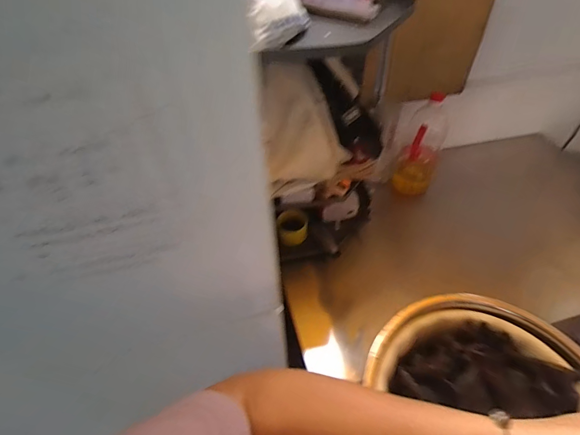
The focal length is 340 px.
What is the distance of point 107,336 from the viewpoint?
12.54 inches

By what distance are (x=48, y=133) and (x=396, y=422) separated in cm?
27.7

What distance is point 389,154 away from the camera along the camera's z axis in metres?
0.98

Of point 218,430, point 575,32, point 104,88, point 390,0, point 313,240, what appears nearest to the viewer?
point 104,88

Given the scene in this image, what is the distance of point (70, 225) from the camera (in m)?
0.24

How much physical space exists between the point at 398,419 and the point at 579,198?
1508 mm

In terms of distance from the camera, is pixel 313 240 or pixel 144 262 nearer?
pixel 144 262

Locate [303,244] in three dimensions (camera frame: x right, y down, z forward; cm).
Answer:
(3.2, 6.4, 79.7)

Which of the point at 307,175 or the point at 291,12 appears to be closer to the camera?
the point at 291,12

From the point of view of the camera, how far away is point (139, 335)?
340 mm

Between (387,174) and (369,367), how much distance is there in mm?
680

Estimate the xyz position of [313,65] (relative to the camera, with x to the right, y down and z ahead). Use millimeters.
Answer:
(46, -298, 684)

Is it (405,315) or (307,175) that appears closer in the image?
(405,315)

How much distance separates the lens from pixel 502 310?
1.654 ft

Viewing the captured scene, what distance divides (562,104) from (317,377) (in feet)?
4.25

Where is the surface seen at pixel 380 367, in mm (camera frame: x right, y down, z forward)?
(118, 195, 438)

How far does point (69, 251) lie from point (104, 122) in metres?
0.11

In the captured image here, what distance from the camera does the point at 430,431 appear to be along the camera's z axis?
0.22 m

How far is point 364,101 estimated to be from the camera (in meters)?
0.88

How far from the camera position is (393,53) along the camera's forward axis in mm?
819

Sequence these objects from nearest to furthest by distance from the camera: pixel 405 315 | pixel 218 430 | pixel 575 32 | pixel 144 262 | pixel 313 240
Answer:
pixel 218 430 < pixel 144 262 < pixel 405 315 < pixel 313 240 < pixel 575 32

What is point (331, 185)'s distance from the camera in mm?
666

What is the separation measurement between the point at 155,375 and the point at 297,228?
1.545 feet
